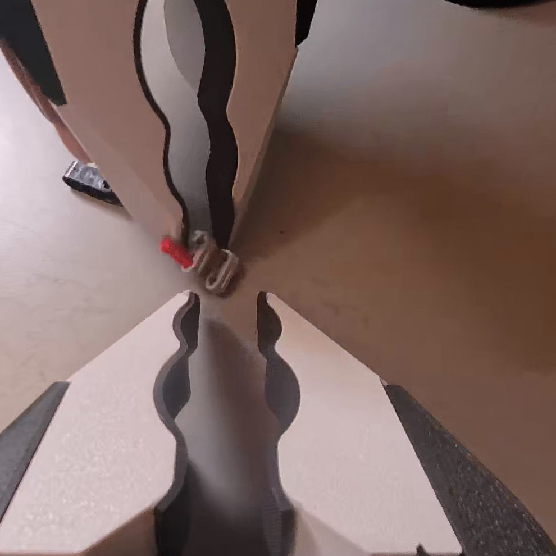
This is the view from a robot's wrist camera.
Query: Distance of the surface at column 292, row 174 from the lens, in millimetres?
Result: 185 mm.
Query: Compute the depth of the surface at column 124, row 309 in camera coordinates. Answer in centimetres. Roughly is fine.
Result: 16 cm.
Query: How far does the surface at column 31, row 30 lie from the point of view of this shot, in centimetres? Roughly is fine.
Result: 10 cm.
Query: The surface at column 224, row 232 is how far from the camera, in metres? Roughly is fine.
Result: 0.16 m.
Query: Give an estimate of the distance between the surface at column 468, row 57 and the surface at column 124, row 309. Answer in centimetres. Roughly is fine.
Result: 18 cm.
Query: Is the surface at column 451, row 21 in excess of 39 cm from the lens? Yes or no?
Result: No.
